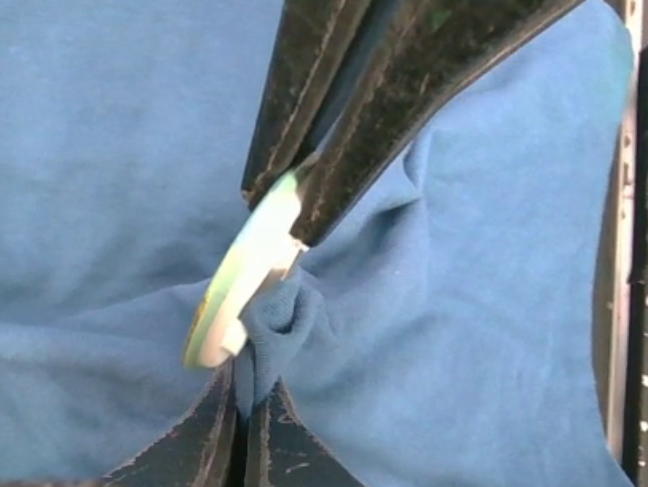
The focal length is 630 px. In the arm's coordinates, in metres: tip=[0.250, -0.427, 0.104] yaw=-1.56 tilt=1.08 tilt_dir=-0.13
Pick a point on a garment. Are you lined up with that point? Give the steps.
Garment: pixel (13, 107)
Spot straight below the gripper: (206, 396)
Error right in the picture ≈ -0.074 m
Error up in the picture ≈ 0.101 m
Picture right, in the arm's axes = (cos(yaw), sin(yaw)) = (cos(-1.56), sin(-1.56)) = (0.011, -1.000)
Picture up, in the arm's axes = (-sin(yaw), cos(yaw)) = (1.000, 0.011)
Move = error right · picture right + error up · picture up = -0.074 · (0.011, -1.000) + 0.101 · (1.000, 0.011) = (0.100, 0.075) m
New position = tip + move = (0.250, -0.427) + (0.100, 0.075) = (0.350, -0.352) m
Length of the move = √(0.100² + 0.075²) = 0.125 m
Lined up (within 0.02 m)? 0.125 ≥ 0.02, so no
